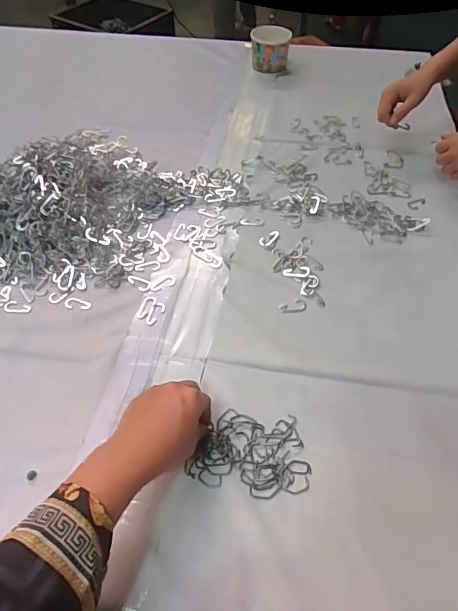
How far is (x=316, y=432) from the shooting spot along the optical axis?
45.5cm

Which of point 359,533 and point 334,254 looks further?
point 334,254

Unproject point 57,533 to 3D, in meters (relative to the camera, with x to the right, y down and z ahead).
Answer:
(-0.118, 0.157, 0.286)

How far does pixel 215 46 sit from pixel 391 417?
38.99 inches

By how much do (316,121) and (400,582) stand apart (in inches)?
31.58

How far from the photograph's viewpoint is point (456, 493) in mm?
424

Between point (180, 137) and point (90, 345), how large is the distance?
1.669 feet

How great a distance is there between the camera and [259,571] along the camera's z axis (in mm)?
375

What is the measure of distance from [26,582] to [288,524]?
0.767 feet

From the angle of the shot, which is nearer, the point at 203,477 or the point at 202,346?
the point at 203,477

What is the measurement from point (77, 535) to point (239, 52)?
3.631ft

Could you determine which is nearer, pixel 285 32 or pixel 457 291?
pixel 457 291

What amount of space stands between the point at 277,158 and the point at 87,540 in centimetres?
69.0

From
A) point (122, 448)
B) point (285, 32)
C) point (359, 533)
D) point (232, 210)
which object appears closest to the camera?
point (122, 448)

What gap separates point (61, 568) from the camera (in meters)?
0.277

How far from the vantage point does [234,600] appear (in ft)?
1.195

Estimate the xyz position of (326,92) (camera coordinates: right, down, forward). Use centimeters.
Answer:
(21.9, -48.0, 93.6)

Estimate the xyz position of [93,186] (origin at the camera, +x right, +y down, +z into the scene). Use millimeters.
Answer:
(-229, -201, 704)

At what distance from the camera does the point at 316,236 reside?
650 millimetres

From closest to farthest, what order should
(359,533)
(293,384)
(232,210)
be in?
(359,533)
(293,384)
(232,210)

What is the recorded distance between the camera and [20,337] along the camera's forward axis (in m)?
0.548

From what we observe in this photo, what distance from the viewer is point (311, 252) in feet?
2.064

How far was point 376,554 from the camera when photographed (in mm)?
391
